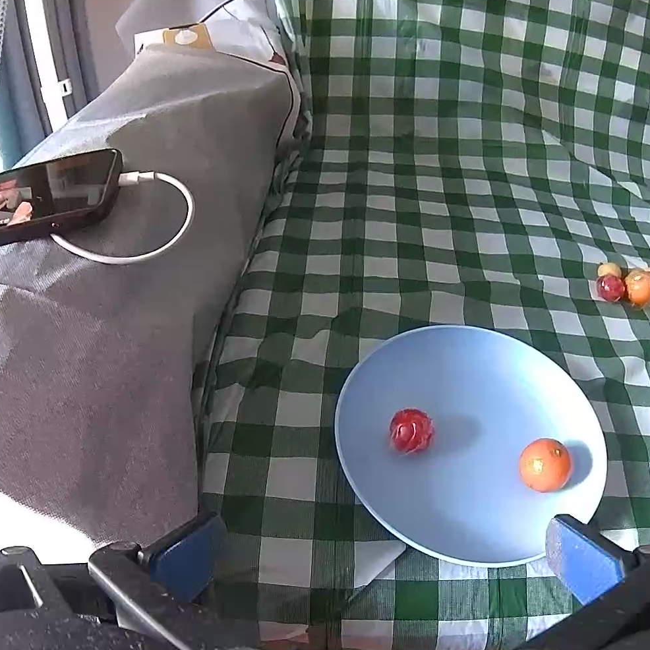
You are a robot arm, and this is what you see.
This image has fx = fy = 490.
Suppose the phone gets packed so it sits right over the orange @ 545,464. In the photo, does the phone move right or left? right
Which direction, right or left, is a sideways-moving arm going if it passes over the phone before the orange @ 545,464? right
